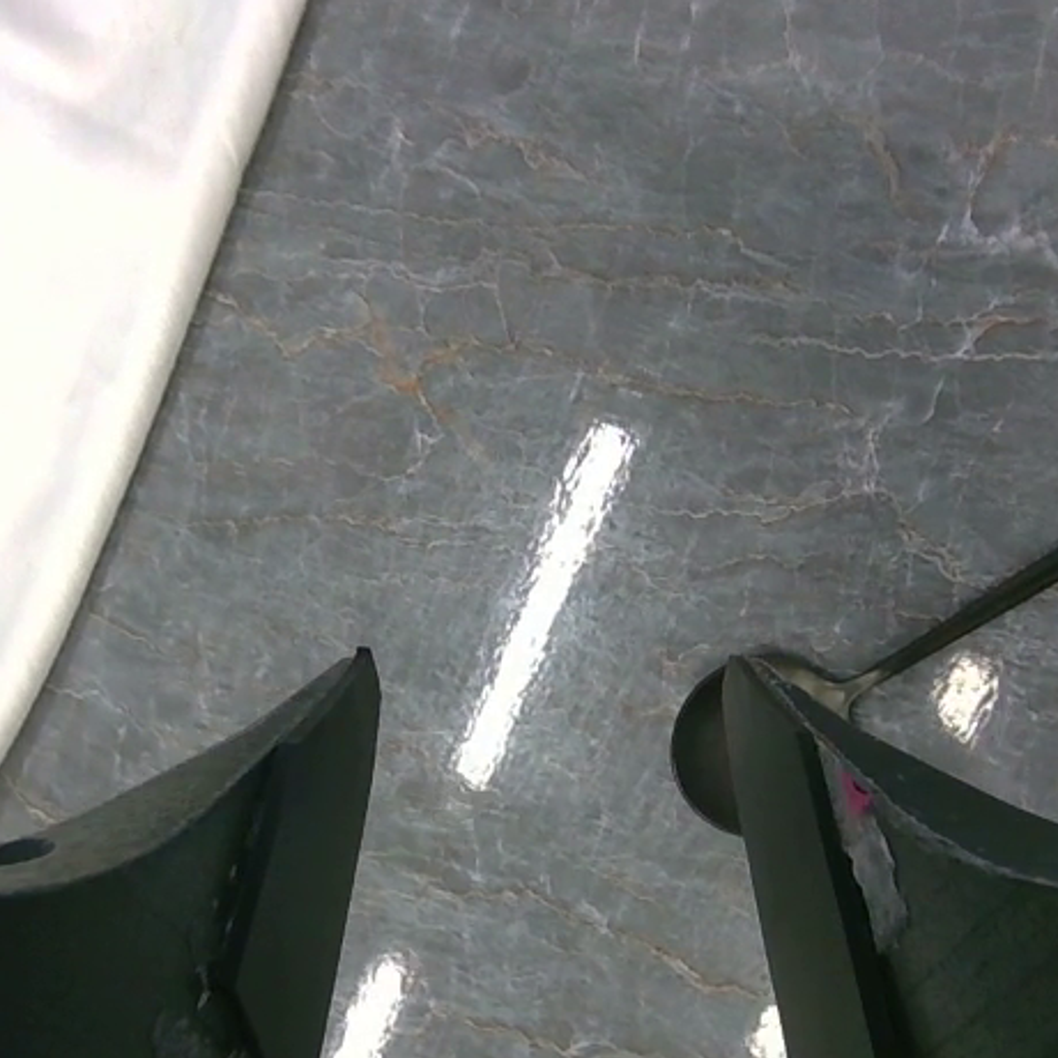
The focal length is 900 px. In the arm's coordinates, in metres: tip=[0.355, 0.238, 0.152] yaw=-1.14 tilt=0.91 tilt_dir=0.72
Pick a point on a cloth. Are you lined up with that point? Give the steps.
Cloth: pixel (37, 155)
Where the gripper would land if it went straight down: (704, 617)
Error right in the picture ≈ -0.265 m
Error up in the picture ≈ 0.179 m
Picture right, in the arm's axes = (cos(yaw), sin(yaw)) = (cos(-1.14), sin(-1.14)) = (0.418, -0.909)
Picture up, in the arm's axes = (-sin(yaw), cos(yaw)) = (0.909, 0.418)
Move = error right * picture right + error up * picture up = -0.265 * (0.418, -0.909) + 0.179 * (0.909, 0.418) = (0.052, 0.316) m
New position = tip + move = (0.355, 0.238) + (0.052, 0.316) = (0.407, 0.554) m
Length of the move = sqrt(0.052^2 + 0.316^2) = 0.320 m
Lined up (within 0.02 m)? 0.320 >= 0.02, so no
